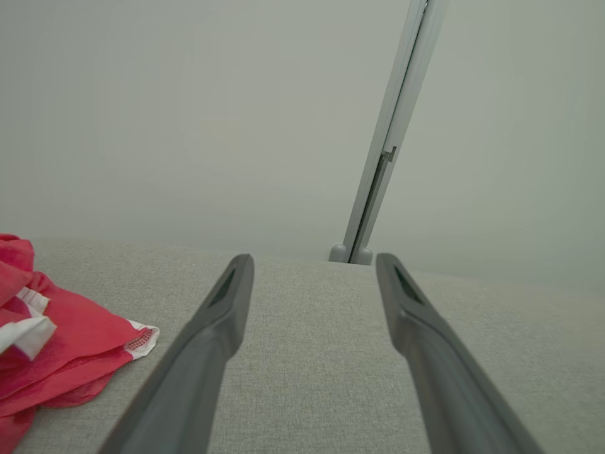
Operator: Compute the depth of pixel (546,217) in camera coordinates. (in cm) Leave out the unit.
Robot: 80.0
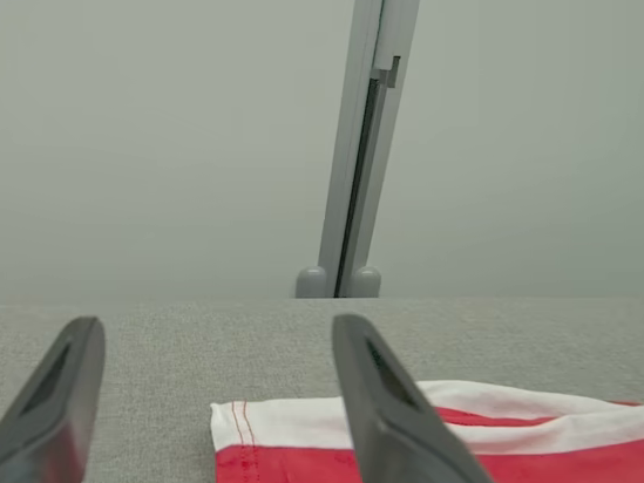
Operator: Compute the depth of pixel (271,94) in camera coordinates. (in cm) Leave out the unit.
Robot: 67.0
